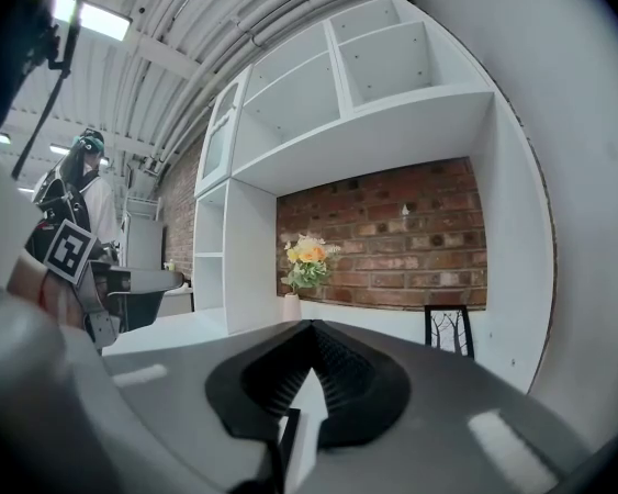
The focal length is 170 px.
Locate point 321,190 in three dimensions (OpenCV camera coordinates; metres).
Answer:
(0.050, -0.232, 0.653)

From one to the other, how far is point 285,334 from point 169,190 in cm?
317.8

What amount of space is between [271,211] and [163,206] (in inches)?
118.42

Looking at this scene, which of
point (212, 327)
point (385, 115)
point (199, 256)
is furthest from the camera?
point (199, 256)

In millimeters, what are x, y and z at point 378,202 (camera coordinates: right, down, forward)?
(239, -152, 533)

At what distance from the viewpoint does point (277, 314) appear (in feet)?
2.107

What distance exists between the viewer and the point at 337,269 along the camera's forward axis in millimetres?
609

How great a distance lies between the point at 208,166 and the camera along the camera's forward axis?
594 mm

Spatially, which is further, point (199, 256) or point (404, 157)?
point (199, 256)

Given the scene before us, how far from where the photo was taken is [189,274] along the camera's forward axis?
138.1 centimetres

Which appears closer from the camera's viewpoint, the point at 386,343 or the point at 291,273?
the point at 386,343

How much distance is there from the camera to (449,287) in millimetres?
408

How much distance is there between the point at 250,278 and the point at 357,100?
1.971 feet

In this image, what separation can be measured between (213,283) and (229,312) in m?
0.282

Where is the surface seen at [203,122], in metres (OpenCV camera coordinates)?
(-1.265, -1.464, 1.466)

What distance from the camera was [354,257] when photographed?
22.71 inches

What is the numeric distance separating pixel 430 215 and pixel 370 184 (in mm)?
230

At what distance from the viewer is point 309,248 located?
1.414 ft

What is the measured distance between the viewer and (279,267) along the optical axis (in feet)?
2.495

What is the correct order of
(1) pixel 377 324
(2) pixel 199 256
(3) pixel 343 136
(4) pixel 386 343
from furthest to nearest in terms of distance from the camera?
(2) pixel 199 256, (1) pixel 377 324, (3) pixel 343 136, (4) pixel 386 343

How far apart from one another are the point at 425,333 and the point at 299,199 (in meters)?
0.654

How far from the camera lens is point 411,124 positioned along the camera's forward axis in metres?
0.252

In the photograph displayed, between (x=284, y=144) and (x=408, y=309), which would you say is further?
(x=408, y=309)
